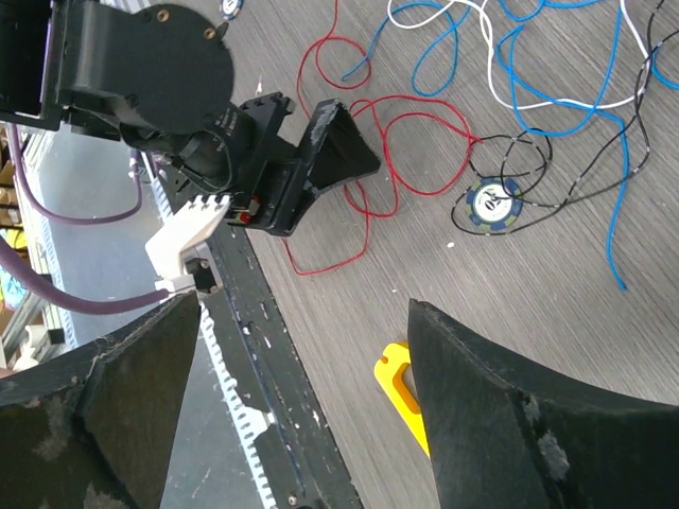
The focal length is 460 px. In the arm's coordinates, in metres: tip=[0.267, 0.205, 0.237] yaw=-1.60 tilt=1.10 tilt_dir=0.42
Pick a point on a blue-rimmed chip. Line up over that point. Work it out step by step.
Blue-rimmed chip: pixel (493, 209)
Where the gripper would land: (511, 294)
Gap right in the image ≈ -0.010 m
Gap up in the image ≈ 0.061 m
Image right, in the arm's axes = (cos(yaw), sin(yaw)) = (cos(-1.60), sin(-1.60)) = (-0.029, -1.000)
Image up, in the arm's axes = (-sin(yaw), cos(yaw)) = (1.000, -0.029)
Move = gap right × image right + gap up × image up = -0.010 × (-0.029, -1.000) + 0.061 × (1.000, -0.029) = (0.061, 0.008) m
New position = tip + move = (0.267, 0.205) + (0.061, 0.008) = (0.328, 0.213) m
Length of the move = √(0.061² + 0.008²) = 0.062 m
Lined up before the move (within 0.02 m)? 0.062 ≥ 0.02, so no
